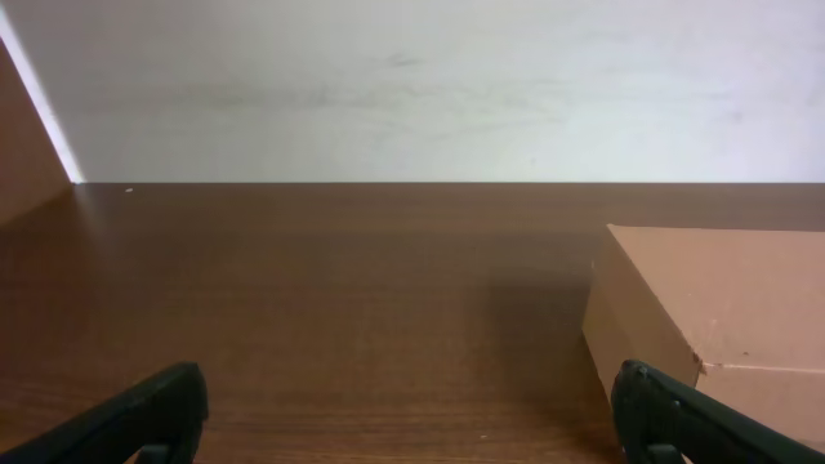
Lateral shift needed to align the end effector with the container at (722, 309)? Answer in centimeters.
Right by 15.8 cm.
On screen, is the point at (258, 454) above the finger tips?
No.
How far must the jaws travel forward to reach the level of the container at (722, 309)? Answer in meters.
Approximately 0.103 m.
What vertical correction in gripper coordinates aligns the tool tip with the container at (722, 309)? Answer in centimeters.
Down by 5.6 cm.
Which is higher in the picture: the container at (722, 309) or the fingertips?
The container at (722, 309).
